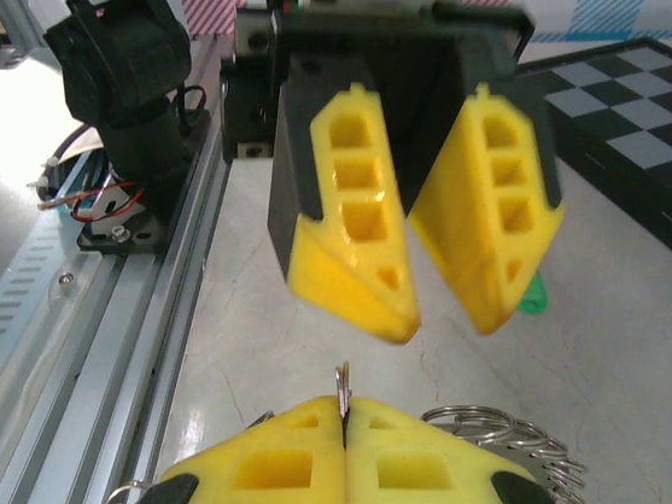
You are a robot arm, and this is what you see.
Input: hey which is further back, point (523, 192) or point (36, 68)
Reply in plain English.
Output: For point (523, 192) versus point (36, 68), the deeper object is point (36, 68).
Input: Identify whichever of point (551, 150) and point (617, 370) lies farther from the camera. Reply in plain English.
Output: Between point (551, 150) and point (617, 370), the more distant from the lens is point (617, 370).
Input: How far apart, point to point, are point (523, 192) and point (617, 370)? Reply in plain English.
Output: A string stretched from point (523, 192) to point (617, 370) would measure 210 mm.
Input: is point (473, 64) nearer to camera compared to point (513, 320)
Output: Yes
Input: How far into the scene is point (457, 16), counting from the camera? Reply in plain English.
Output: Point (457, 16) has a depth from the camera of 148 mm.
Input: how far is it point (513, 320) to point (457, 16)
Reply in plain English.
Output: The segment joining point (513, 320) and point (457, 16) has a length of 212 mm.
